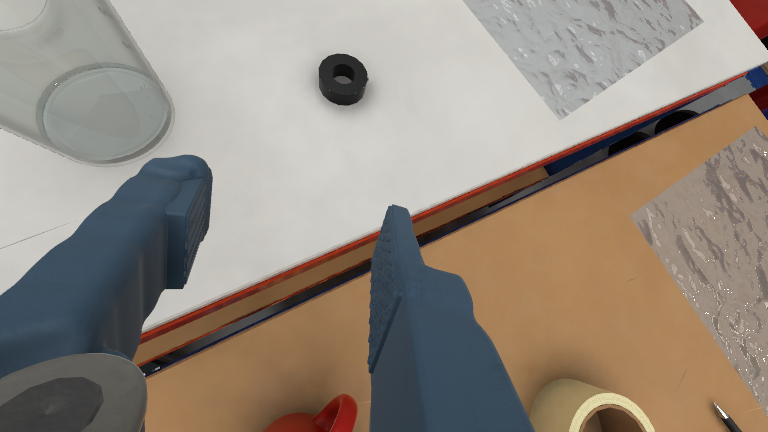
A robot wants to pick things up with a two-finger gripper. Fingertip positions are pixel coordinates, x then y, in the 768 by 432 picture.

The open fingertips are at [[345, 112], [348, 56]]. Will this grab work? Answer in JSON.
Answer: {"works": true}

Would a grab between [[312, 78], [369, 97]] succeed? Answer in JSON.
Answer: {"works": true}

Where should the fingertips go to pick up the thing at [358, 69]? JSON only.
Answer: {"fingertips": [[309, 77], [375, 88]]}

